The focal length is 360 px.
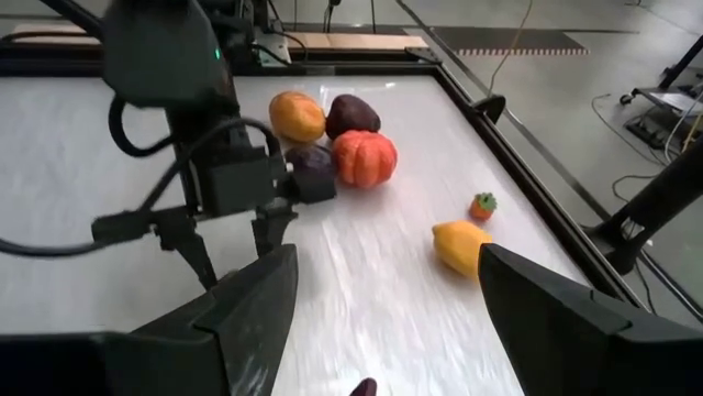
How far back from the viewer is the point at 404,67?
70.9 centimetres

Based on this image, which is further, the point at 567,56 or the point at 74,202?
the point at 567,56

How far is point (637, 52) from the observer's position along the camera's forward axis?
3.431 metres

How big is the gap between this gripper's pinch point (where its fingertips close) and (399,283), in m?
0.281

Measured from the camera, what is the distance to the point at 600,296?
0.071 m

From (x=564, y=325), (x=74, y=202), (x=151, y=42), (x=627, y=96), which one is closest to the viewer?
(x=564, y=325)

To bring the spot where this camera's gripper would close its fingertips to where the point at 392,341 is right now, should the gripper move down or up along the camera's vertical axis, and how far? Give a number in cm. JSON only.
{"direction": "down", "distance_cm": 11.4}

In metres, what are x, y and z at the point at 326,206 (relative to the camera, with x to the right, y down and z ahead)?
(-0.033, 0.008, 0.441)

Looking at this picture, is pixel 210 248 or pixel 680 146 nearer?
pixel 210 248

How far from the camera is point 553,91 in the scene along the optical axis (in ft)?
8.699

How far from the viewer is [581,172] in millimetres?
2022

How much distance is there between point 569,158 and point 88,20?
2.291 meters

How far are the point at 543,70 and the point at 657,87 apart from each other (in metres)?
0.922

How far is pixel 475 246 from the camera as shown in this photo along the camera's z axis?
14.47 inches

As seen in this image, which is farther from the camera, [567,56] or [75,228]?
[567,56]

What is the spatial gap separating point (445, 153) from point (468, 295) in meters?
0.243

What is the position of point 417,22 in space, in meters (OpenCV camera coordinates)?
(0.589, -1.621, 3.250)

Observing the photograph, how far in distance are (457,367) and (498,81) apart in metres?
2.712

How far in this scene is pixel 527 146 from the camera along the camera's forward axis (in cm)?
210.6

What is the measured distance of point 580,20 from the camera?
389.3cm

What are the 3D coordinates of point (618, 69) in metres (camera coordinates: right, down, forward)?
(2.335, -1.143, 3.110)

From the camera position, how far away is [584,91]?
272.5 cm

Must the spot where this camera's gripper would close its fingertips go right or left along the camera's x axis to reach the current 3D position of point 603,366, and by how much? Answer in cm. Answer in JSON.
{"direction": "right", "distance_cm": 3.2}

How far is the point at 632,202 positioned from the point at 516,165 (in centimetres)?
128.5

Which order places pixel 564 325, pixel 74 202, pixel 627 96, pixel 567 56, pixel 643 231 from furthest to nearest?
pixel 567 56, pixel 627 96, pixel 643 231, pixel 74 202, pixel 564 325

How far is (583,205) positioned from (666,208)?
0.498 metres

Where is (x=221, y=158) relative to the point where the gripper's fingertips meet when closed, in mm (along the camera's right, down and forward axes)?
(-99, -46, 130)
